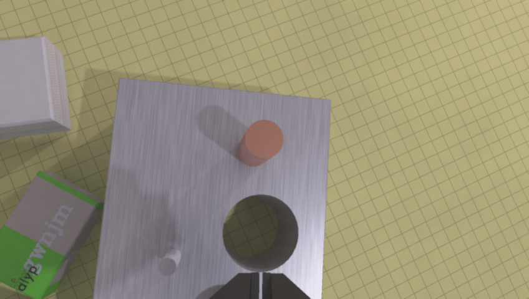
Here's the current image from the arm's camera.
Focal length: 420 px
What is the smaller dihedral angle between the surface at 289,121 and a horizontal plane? 0°
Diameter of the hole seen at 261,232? 35 mm
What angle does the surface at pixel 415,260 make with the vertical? 90°
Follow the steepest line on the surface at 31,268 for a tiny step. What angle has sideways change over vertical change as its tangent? 90°
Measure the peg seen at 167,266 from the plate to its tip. 32 mm
